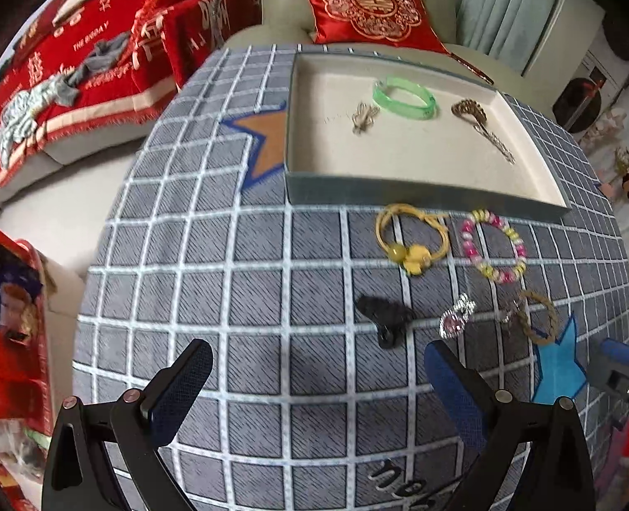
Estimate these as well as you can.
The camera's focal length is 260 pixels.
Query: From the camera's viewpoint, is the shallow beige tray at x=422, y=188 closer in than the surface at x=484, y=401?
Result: No.
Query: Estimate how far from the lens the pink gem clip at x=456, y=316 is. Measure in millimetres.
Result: 148 mm.
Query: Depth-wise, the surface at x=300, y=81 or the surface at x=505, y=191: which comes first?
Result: The surface at x=505, y=191.
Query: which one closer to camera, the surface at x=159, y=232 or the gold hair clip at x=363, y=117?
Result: The surface at x=159, y=232.
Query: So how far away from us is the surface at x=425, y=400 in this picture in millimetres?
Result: 133 mm.
